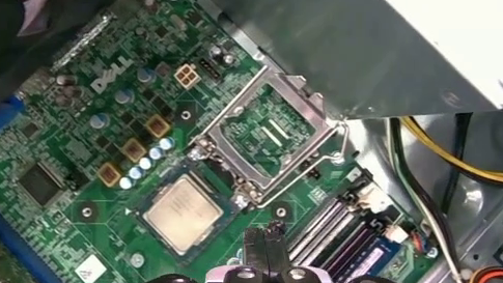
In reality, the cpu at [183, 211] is 3.4 cm wide.
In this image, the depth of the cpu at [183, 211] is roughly 21.9 cm.
